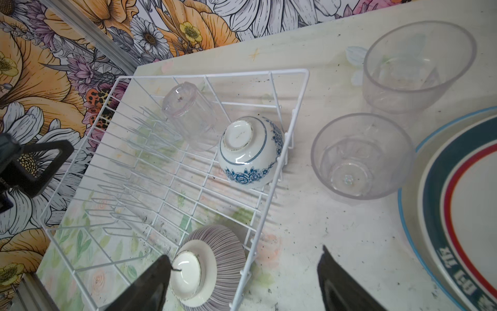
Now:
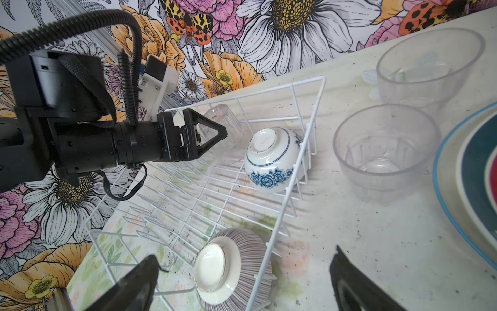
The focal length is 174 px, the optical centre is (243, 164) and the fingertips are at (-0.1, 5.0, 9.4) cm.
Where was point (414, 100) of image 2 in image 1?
[394, 101]
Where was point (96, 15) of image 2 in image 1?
out of view
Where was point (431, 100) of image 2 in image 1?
[410, 106]
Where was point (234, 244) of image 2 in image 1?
[210, 250]
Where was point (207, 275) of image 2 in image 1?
[184, 284]
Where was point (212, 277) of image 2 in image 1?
[189, 286]
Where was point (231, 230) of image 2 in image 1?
[207, 232]
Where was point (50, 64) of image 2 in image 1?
out of view
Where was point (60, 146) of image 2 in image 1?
out of view
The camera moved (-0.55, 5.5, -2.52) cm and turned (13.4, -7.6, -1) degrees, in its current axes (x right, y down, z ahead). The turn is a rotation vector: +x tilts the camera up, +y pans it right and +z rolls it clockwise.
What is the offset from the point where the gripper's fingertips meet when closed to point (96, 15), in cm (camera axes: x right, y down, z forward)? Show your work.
Same point in image 1: out of view, so can't triangulate
Depth by eye ≈ 13.2 cm
Right of the camera ≈ -11.1 cm
Down from the camera ≈ -10.6 cm
From the fingertips = (right, down, depth) - fingertips = (-11.1, -10.6, 13.2) - (-0.1, 5.0, 9.4) = (-11.0, -15.6, 3.8) cm
Between the fingers? no
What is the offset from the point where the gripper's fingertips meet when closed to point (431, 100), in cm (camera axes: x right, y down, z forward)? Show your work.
Same point in image 1: (410, 106)
Lens distortion: small
With the camera's turn undone = (410, 106) rotated by (-13.4, 7.6, 1) degrees = (451, 147)
Parallax in y = 147 - 100 = 47 px
Pixels from centre = 147 - 164 = -17 px
Depth = (focal length · move down - pixels from centre · move ahead) / parallax = (174 · 5.5 - (-17) · (-2.52)) / 47 = (957 - 42.84) / 47 = 914.16 / 47 = 19.5 cm
Right of the camera ≈ 21.0 cm
Down from the camera ≈ -6.8 cm
From the fingertips = (right, down, depth) - fingertips = (21.0, -6.8, 19.5) - (-0.1, 5.0, 9.4) = (21.1, -11.8, 10.1) cm
Between the fingers? no
